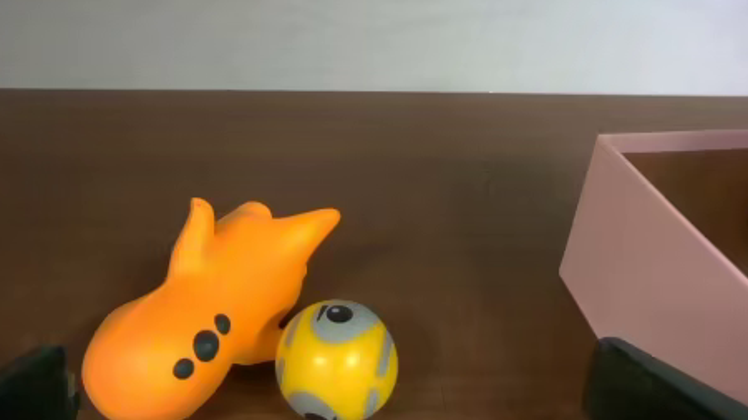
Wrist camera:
If the box drawn around the yellow ball at (335,359) is expanded until it covers the orange toy at (198,327) too, which vertical edge of the box stays where it was, the left or right one?
right
Starting at the orange toy at (198,327) in the picture, which direction, right or left, leads horizontally to the yellow ball at (335,359)?
right
